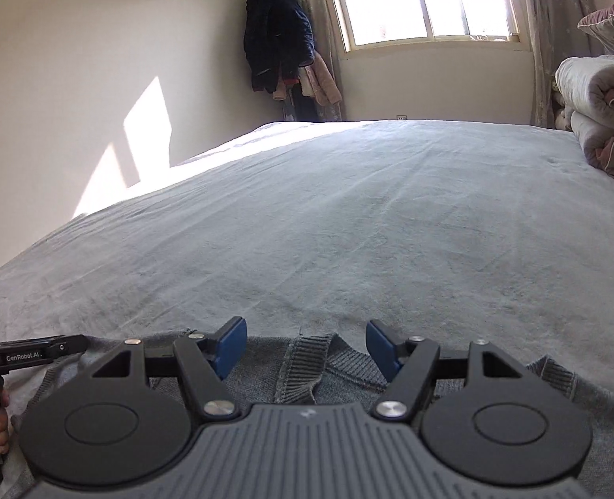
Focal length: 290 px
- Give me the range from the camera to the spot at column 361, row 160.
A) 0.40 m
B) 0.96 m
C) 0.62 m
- C
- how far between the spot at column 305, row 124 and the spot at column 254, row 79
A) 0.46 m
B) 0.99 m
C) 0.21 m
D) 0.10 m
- B
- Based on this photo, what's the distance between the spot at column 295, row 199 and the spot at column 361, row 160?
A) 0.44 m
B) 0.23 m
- B
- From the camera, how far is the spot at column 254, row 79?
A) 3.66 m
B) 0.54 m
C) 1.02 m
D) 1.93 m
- D
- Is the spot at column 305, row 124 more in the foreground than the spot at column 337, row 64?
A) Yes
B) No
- A
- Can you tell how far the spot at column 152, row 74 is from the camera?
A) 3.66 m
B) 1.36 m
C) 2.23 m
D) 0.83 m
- B
